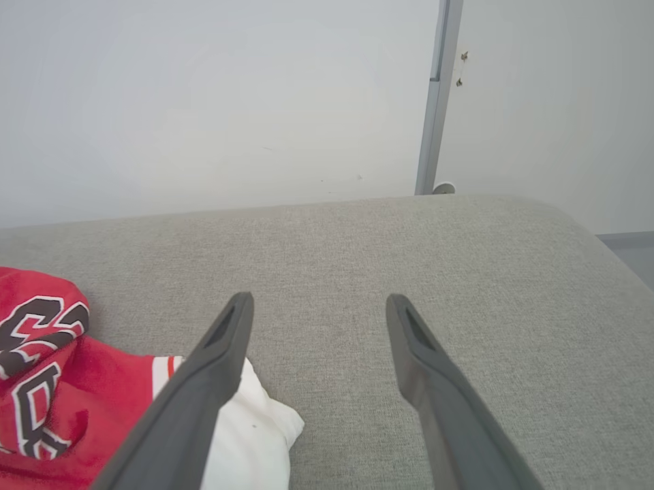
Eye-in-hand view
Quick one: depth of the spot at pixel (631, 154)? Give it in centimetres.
69.2 centimetres
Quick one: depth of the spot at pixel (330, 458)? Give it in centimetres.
19.7 centimetres
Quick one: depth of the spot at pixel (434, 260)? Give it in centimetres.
32.4 centimetres
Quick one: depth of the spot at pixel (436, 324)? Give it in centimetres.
26.6 centimetres
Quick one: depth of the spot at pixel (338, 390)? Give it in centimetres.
22.6 centimetres
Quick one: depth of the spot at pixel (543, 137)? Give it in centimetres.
64.8 centimetres
